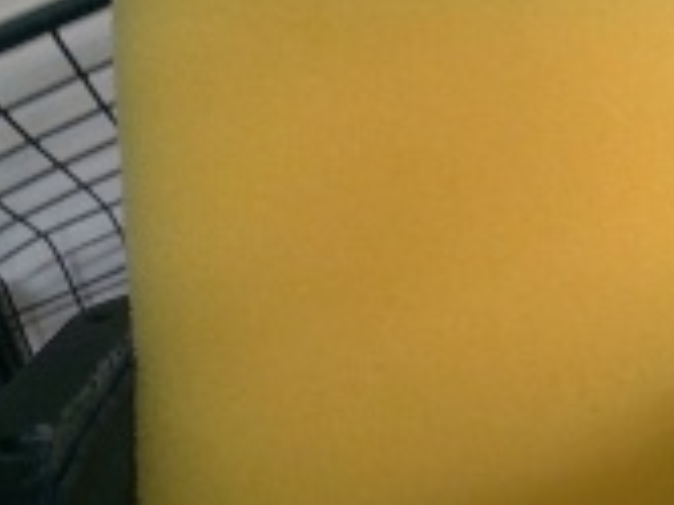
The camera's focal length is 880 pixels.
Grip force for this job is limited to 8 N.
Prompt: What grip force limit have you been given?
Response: 8 N

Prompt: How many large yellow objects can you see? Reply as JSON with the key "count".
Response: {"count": 1}

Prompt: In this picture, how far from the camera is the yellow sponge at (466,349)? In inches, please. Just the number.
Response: 3.1

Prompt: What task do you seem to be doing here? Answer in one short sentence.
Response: I seem to be handling something yellow next to a wire mesh, though the exact task isn't clear.

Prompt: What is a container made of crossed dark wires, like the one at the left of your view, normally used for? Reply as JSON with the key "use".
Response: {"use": "holding or carrying items"}

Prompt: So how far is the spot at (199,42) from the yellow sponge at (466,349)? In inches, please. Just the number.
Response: 1.5

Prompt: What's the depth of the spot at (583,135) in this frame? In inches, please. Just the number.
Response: 3.2

